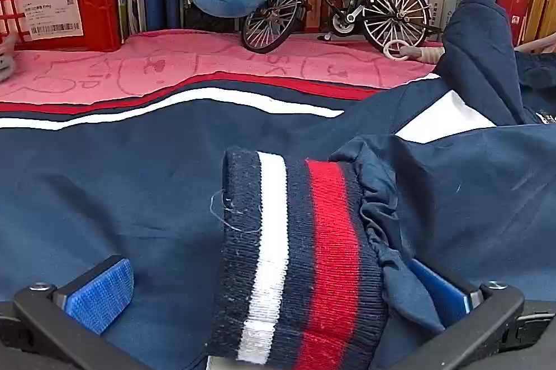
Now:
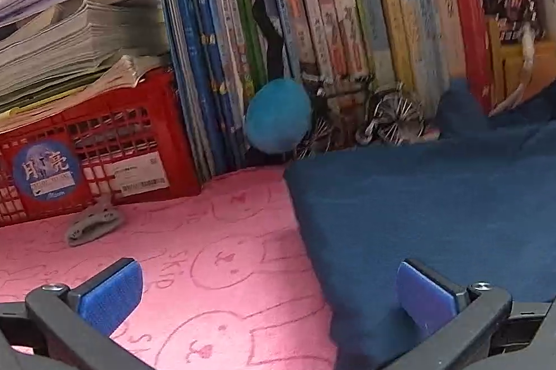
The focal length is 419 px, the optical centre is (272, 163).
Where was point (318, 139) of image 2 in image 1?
[281, 12]
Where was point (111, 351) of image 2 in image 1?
on the gripper
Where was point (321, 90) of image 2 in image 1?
out of view
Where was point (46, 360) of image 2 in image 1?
on the gripper
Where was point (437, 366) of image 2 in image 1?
on the gripper
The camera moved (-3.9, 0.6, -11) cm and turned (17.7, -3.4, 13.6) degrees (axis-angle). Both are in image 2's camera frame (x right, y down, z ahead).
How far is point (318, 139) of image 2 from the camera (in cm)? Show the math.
In image 1: (281, 12)
Lens distortion: too large to triangulate
Estimated depth: about 45.5 cm
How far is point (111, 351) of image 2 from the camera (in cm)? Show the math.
In image 1: it moves with the camera, so can't triangulate
Estimated depth: about 6.8 cm
